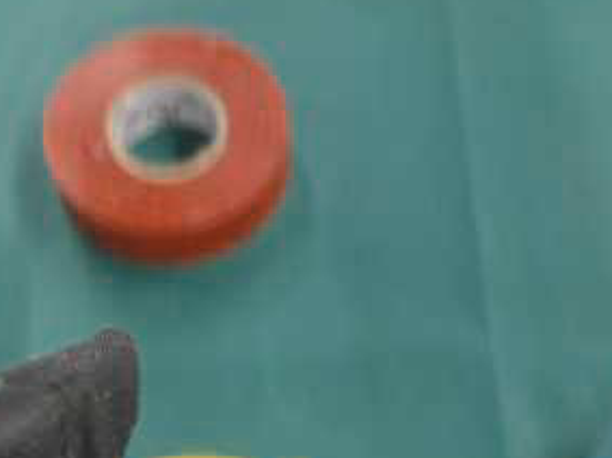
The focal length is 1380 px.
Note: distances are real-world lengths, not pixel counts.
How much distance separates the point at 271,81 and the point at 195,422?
0.11 meters

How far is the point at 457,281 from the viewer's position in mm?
415

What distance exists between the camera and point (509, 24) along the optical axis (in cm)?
47.1

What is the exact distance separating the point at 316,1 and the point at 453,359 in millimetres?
146

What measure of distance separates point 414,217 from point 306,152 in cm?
4.2

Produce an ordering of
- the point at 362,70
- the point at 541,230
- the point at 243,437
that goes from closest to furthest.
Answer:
1. the point at 243,437
2. the point at 541,230
3. the point at 362,70

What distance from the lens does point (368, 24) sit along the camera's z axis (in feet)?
1.55

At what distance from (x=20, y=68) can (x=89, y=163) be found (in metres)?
0.06

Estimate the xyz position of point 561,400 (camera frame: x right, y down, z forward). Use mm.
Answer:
(74, 49, 392)

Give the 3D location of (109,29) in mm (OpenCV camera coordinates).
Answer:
(-66, -68, 474)

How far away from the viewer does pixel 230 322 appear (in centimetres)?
41.0

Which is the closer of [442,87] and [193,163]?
[193,163]

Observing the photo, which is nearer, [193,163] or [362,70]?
[193,163]

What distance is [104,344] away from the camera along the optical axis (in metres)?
0.15

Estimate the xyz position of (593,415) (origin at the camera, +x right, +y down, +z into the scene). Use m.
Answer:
(0.082, 0.054, 0.389)

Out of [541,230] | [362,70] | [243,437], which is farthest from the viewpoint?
[362,70]

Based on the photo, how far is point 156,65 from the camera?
44.3 centimetres

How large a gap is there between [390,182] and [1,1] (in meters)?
0.15

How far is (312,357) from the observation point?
402mm

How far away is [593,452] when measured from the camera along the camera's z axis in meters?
0.38

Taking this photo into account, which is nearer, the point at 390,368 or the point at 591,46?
the point at 390,368

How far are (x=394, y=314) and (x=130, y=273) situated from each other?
8.1 cm

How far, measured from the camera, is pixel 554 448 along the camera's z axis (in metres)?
0.38
